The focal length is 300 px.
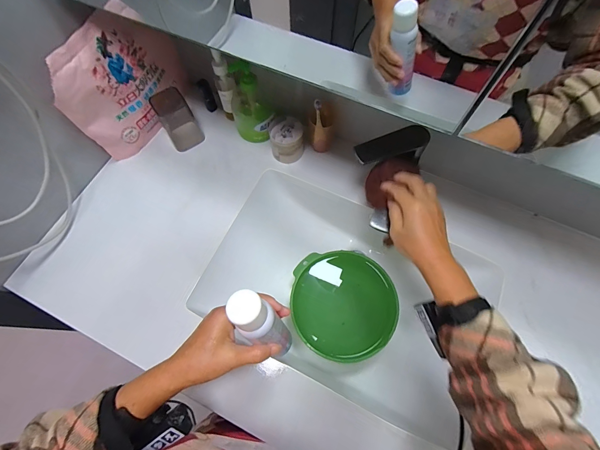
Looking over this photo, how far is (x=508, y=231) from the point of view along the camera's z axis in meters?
0.544

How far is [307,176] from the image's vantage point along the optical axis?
1.997 feet

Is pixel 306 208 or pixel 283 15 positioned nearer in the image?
pixel 306 208

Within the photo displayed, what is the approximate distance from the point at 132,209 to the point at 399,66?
547 millimetres

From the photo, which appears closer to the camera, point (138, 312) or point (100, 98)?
point (100, 98)

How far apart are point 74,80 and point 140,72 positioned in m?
0.112

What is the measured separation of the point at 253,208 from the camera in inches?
22.71

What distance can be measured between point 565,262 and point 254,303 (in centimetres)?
54.8

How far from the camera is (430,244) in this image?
0.357 m

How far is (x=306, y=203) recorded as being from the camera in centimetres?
61.9

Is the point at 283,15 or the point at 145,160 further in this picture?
the point at 283,15

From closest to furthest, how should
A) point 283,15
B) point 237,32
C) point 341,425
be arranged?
point 341,425
point 237,32
point 283,15

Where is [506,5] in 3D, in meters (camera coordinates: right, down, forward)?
(0.343, -0.364, 0.498)

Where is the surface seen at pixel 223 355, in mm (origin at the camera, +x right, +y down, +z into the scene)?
(-81, 138, 317)

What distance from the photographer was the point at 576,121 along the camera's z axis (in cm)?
39.7

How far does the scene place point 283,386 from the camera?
1.460ft

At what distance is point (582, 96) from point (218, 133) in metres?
0.583

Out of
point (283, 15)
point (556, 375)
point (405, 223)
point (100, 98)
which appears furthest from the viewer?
point (283, 15)

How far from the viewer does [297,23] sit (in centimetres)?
147.5

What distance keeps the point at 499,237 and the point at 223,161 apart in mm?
539

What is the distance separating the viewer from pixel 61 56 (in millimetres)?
426

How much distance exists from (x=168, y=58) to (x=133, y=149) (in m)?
0.190

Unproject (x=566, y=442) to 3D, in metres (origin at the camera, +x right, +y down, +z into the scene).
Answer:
(0.208, 0.170, 0.235)
